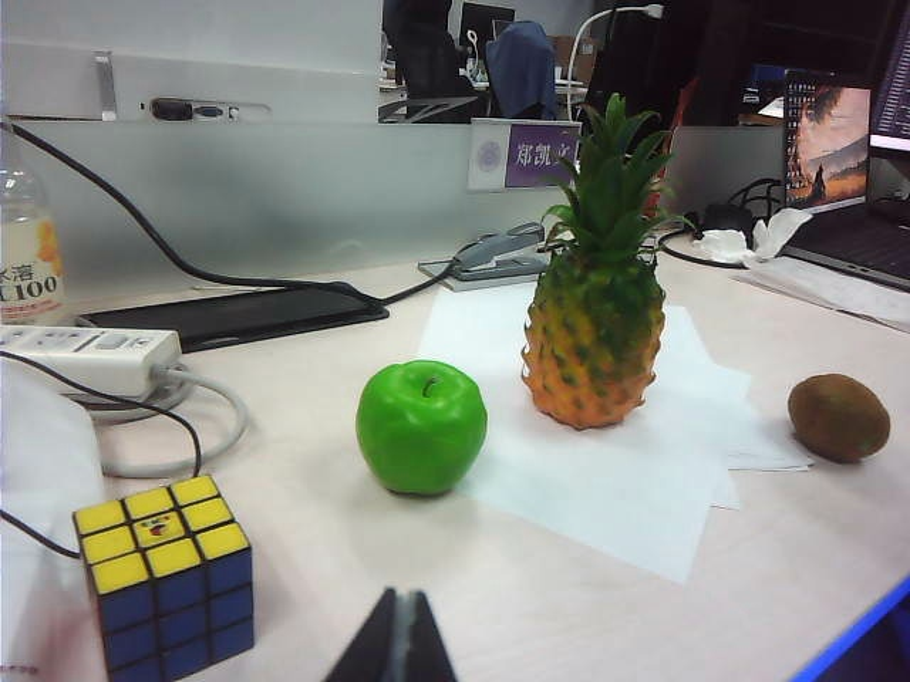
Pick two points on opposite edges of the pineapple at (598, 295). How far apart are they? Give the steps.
Real span ≈ 21.8 cm
Endpoints: (577, 428), (628, 117)
Apparent span = √((628 − 577)² + (428 − 117)²) = 315 px
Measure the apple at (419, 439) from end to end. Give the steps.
Real span ≈ 8.2 cm
Endpoints: (414, 493), (427, 359)
Apparent span = √((427 − 414)² + (493 − 359)²) = 135 px
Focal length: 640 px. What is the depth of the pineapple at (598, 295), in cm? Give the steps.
Distance = focal length × real span ÷ apparent span = 640 × 21.8 ÷ 315 = 44.3 cm
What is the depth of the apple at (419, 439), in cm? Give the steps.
Distance = focal length × real span ÷ apparent span = 640 × 8.2 ÷ 135 = 38.9 cm
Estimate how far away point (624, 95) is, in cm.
117.5
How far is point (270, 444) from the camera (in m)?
0.433
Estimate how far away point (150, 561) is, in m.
0.253
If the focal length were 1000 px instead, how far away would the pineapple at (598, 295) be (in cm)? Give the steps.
Distance = focal length × real span ÷ apparent span = 1000 × 21.8 ÷ 315 = 69.2 cm
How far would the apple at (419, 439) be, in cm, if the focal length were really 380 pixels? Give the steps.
Distance = focal length × real span ÷ apparent span = 380 × 8.2 ÷ 135 = 23.1 cm
